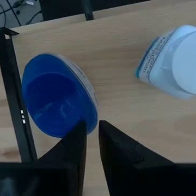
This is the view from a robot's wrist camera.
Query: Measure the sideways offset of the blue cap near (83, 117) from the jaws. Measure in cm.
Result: left by 0.7cm
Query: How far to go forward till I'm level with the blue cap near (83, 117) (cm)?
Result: 0.8cm
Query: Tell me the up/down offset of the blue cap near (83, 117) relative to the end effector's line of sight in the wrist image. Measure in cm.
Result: up by 0.5cm
